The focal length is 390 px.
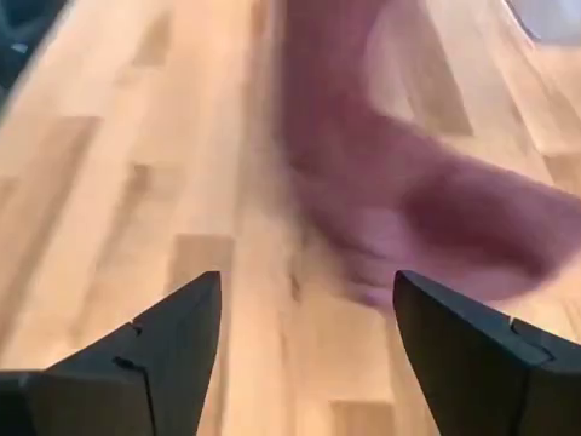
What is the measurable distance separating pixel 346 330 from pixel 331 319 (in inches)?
0.42

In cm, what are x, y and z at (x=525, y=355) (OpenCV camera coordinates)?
(3.7, 2.2, 6.3)

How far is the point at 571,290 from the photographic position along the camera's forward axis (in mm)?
238

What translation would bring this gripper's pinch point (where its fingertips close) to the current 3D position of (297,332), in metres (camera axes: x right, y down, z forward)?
(-0.002, 0.047, 0.115)

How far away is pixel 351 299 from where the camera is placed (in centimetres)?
23.6

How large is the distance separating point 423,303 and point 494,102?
30.5 centimetres

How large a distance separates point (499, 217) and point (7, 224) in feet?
1.105

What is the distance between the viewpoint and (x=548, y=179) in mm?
286

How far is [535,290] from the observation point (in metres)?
0.238

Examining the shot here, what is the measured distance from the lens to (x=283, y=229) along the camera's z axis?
265 millimetres

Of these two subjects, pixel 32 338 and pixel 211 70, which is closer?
pixel 32 338

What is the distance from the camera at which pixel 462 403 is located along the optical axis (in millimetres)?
76

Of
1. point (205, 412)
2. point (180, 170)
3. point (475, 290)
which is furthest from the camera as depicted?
point (180, 170)

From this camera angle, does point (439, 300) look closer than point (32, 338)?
Yes

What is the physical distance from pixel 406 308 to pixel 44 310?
226 millimetres

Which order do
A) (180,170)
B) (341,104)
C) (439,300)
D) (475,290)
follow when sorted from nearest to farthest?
(439,300)
(475,290)
(180,170)
(341,104)

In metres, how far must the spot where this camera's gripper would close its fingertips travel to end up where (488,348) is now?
0.050

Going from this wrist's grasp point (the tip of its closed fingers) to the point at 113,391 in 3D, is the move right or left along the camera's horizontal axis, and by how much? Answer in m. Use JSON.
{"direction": "left", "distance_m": 0.028}

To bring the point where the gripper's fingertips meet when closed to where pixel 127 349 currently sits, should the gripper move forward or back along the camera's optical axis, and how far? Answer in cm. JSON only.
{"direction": "back", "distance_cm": 4.7}

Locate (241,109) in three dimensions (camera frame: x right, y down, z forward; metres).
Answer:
(-0.042, -0.092, 0.333)

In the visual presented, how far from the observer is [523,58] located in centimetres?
36.9

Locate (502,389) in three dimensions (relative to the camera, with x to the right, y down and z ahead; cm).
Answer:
(3.5, 2.8, 6.5)

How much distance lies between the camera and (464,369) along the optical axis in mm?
75

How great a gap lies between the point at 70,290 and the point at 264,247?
125mm

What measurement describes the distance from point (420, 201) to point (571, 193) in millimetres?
106

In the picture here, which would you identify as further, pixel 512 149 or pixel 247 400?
pixel 512 149

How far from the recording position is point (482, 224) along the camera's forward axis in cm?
26.1
